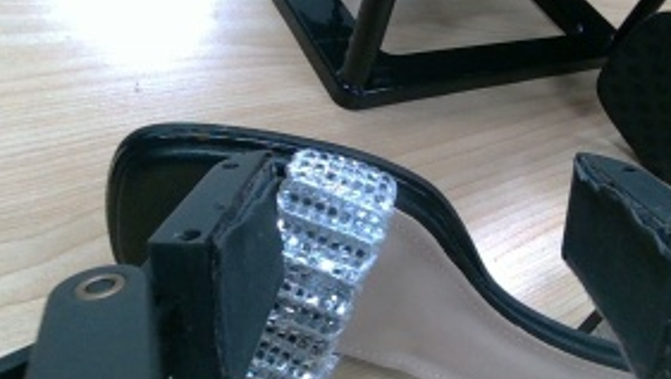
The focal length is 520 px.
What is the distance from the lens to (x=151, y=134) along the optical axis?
0.142 meters

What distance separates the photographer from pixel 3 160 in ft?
0.758

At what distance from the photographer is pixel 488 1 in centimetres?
40.9

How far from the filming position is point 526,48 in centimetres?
36.1

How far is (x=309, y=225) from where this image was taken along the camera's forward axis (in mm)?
135

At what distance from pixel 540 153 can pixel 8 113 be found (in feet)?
0.923

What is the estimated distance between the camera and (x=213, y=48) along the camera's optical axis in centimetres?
30.1

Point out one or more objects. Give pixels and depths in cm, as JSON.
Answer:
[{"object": "black stand", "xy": [421, 56], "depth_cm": 32.6}]

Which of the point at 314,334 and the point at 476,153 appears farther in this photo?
the point at 476,153

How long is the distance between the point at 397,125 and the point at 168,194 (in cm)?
17.9

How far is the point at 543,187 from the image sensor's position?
29.5 centimetres

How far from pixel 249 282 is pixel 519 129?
272 millimetres

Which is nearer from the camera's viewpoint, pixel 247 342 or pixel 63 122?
pixel 247 342

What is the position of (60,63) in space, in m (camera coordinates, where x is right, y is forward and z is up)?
(-0.134, 0.270, 0.062)

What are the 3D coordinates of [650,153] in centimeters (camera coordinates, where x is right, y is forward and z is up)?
(20.4, 31.4, 2.3)

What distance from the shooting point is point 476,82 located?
331mm
